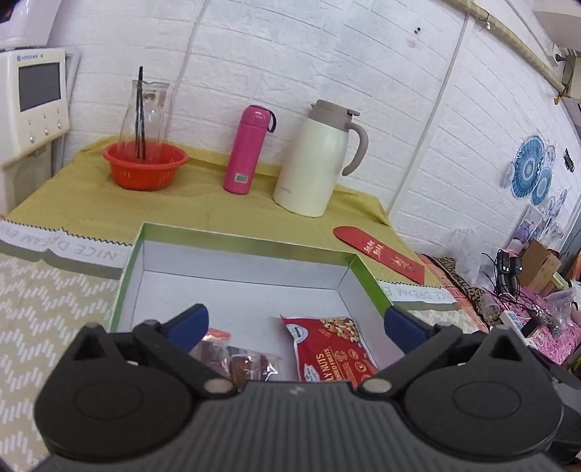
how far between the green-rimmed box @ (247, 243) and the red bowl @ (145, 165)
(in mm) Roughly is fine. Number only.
269

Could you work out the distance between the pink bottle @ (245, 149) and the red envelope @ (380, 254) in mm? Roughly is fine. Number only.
367

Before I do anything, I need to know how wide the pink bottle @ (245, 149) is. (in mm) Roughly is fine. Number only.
64

